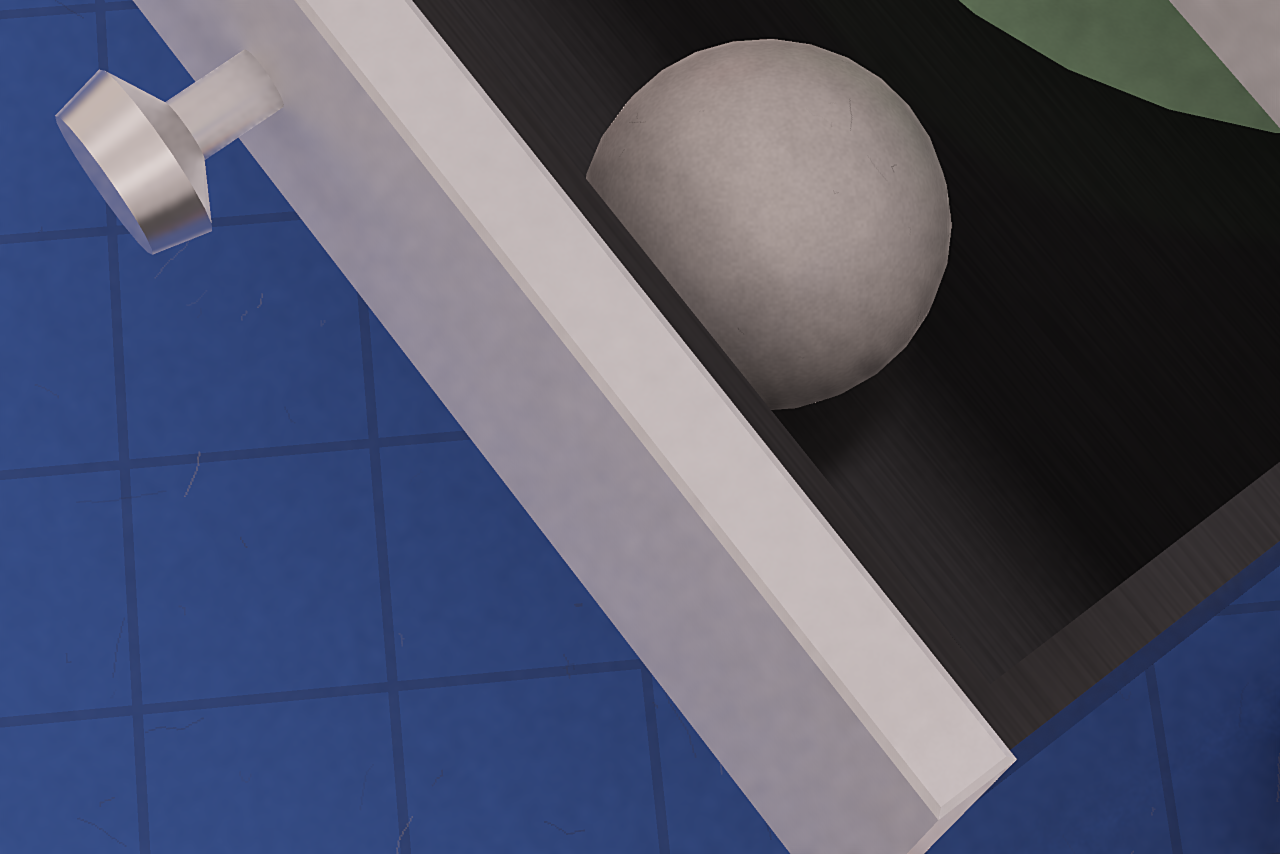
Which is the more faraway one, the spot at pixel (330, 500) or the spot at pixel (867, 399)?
the spot at pixel (330, 500)
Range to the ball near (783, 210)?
roughly 41.1 centimetres
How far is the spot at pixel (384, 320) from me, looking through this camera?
roughly 46.0 centimetres
